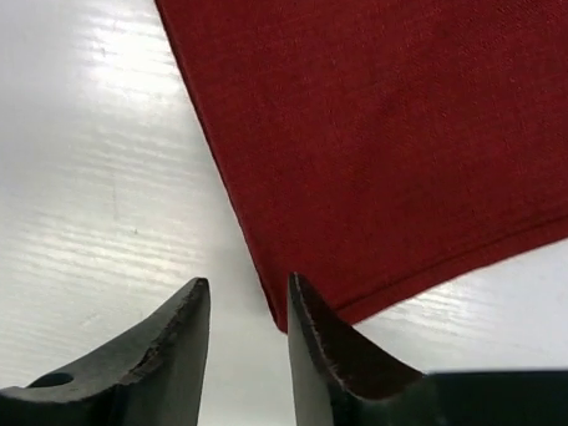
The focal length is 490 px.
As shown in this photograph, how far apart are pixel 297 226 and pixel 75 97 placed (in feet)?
0.33

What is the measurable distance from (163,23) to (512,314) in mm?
182

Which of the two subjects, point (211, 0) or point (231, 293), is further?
point (231, 293)

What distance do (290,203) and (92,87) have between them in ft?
0.29

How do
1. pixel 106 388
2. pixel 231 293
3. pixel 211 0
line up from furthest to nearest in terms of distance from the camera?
pixel 231 293 → pixel 211 0 → pixel 106 388

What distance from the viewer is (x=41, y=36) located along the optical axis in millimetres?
184

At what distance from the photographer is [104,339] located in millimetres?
202

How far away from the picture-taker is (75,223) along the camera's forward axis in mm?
195

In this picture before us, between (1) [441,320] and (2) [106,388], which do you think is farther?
(1) [441,320]

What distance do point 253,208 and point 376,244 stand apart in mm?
51

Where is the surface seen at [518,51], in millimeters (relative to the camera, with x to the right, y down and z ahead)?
(88, -60, 188)

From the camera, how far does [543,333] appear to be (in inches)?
8.24

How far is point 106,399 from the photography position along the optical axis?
0.195 ft

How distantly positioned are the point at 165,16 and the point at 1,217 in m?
0.10

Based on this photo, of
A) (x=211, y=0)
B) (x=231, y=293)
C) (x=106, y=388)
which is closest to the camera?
(x=106, y=388)

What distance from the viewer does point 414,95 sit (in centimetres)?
18.8

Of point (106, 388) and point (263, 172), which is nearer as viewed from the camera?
point (106, 388)

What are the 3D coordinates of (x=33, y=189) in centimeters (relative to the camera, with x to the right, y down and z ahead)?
(-10.0, -0.9, 19.3)

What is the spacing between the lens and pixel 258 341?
0.21 meters

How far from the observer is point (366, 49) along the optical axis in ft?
0.60

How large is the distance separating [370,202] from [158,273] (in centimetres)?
9.0

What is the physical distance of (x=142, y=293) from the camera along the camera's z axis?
0.659 feet

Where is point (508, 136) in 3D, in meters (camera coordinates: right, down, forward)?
(0.086, -0.029, 0.193)
